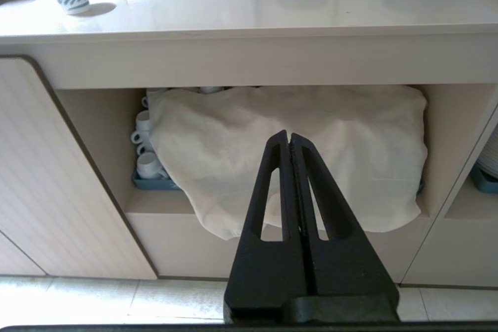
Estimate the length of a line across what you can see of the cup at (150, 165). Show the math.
True size ≈ 7.5 cm
Endpoints: (150, 152), (150, 178)
Size in the image = 178 - 152 = 26 px
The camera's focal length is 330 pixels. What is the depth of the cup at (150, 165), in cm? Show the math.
Depth = focal length · true size / size in the image = 330 · 7.5 / 26 = 95.2 cm
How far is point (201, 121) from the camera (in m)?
0.87
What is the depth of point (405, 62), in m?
0.54
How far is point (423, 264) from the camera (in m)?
0.99
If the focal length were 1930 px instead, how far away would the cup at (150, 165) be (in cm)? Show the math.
Depth = focal length · true size / size in the image = 1930 · 7.5 / 26 = 556.7 cm
